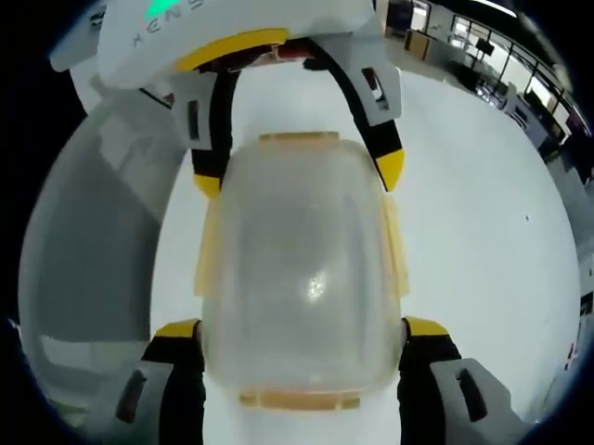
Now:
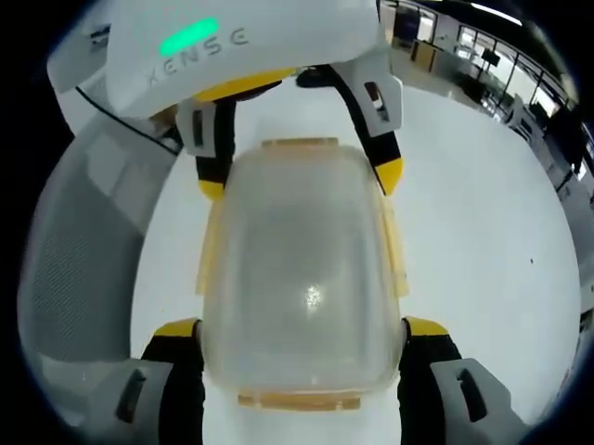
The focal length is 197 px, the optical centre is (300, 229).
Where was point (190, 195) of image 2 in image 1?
hidden
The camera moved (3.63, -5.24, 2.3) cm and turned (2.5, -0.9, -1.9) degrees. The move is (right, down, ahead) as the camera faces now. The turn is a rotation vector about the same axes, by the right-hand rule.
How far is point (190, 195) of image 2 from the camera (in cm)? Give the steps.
In image 1: hidden, so can't triangulate
Depth by eye ≈ 22.8 cm
